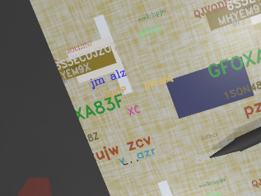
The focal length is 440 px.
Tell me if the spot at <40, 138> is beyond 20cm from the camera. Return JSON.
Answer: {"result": true}
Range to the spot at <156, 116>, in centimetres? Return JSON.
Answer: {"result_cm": 41.5}
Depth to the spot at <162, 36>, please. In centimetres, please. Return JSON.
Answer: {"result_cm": 39.4}
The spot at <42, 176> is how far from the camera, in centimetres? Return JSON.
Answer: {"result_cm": 45.9}
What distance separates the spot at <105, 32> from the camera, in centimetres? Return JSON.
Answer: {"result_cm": 40.5}
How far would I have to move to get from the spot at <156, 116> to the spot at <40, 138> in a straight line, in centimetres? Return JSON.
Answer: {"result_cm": 11.9}
